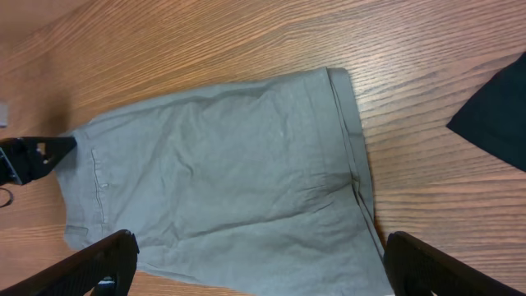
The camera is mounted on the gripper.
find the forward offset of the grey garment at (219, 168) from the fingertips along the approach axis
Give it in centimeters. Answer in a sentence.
The approach depth from the fingertips to the grey garment at (219, 168) is about 25.4 cm.
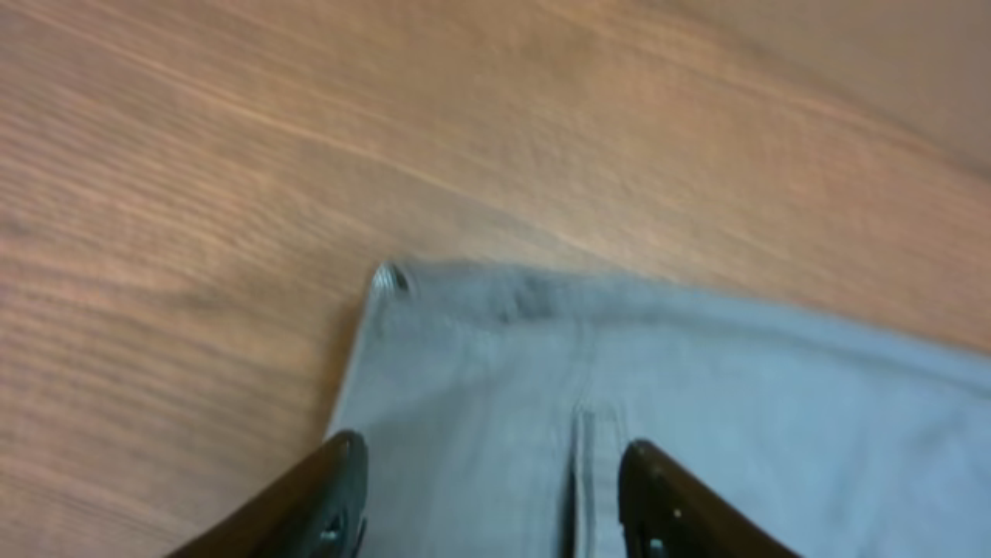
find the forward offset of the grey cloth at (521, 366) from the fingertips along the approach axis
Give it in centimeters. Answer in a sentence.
The approach depth from the fingertips to the grey cloth at (521, 366) is about 11.6 cm.
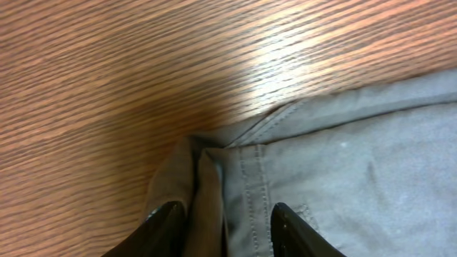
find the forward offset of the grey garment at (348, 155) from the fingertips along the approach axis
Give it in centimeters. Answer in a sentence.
The approach depth from the fingertips to the grey garment at (348, 155) is about 4.5 cm.
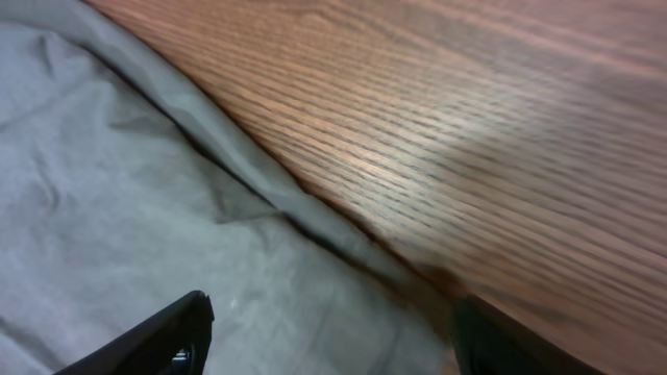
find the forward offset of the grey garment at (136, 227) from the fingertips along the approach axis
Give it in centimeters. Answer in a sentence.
The approach depth from the fingertips to the grey garment at (136, 227) is about 9.7 cm.
